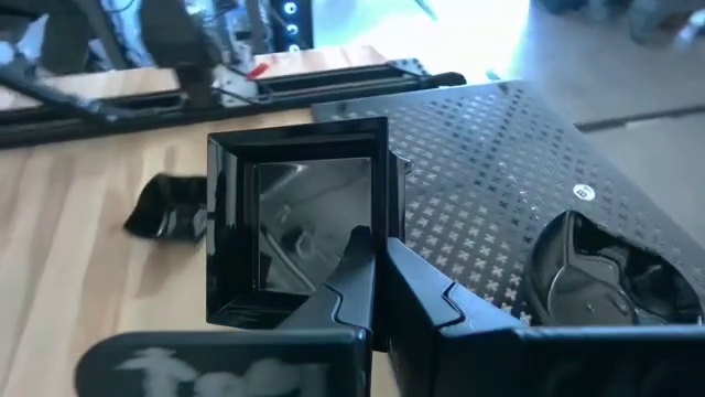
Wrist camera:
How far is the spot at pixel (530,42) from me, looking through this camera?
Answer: I'd estimate 2.663 metres.
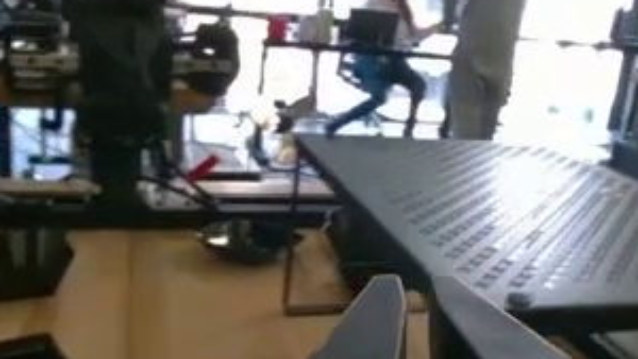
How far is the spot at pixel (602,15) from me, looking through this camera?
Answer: I'd estimate 4.463 metres.
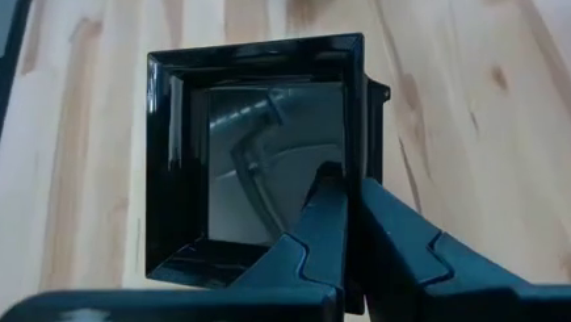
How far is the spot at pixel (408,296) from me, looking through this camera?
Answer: I'd estimate 0.065 metres.
